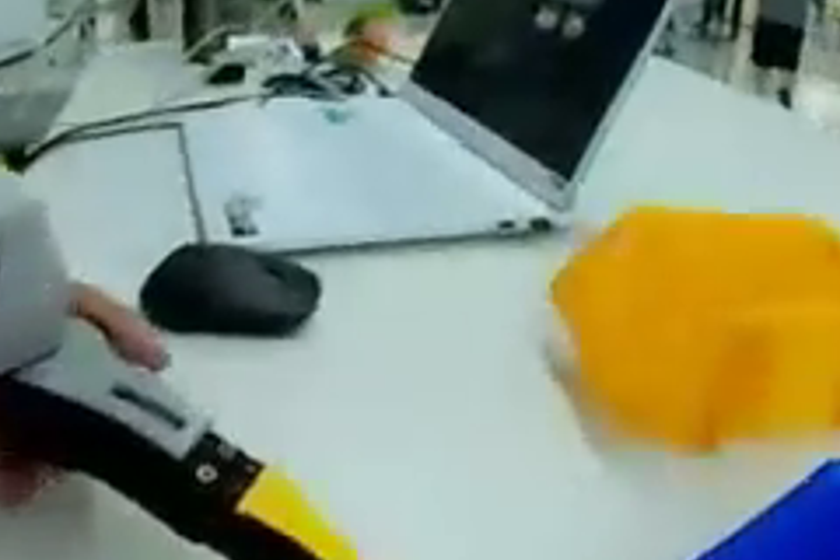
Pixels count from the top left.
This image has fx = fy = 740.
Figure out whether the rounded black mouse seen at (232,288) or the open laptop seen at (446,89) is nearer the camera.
rounded black mouse

